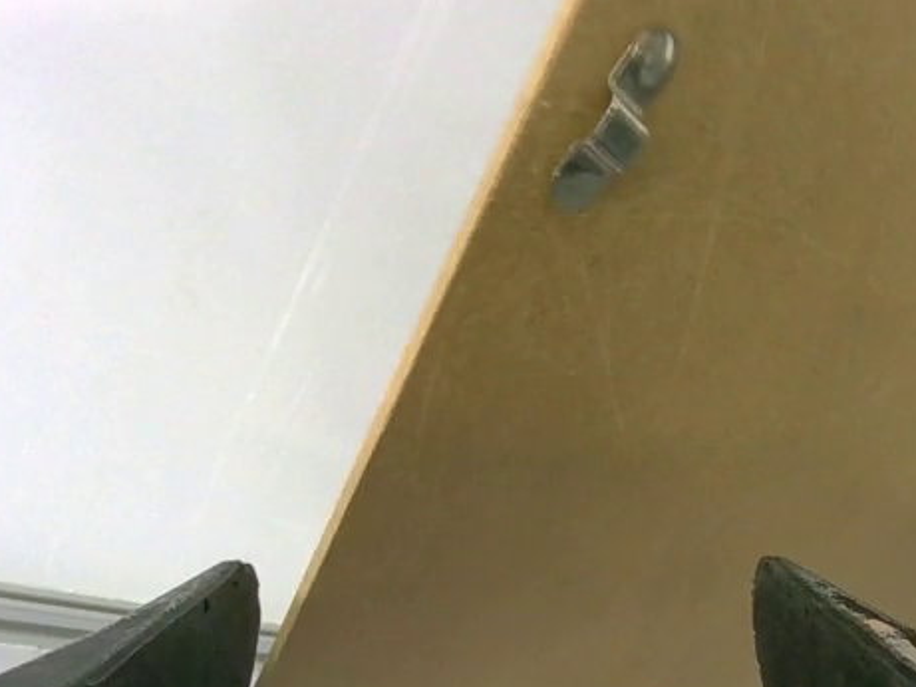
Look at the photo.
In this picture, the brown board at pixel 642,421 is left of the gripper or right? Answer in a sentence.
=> The lateral correction needed for the brown board at pixel 642,421 is to the right.
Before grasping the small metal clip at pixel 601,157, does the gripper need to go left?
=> No.
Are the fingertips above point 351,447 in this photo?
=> No.
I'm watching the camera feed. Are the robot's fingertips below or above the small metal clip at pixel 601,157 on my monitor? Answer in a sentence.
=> In the photo, the robot's fingertips are below the small metal clip at pixel 601,157.
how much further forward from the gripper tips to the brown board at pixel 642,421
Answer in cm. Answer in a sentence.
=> The forward distance from the fingertips along the tool axis to the brown board at pixel 642,421 is 1.9cm.
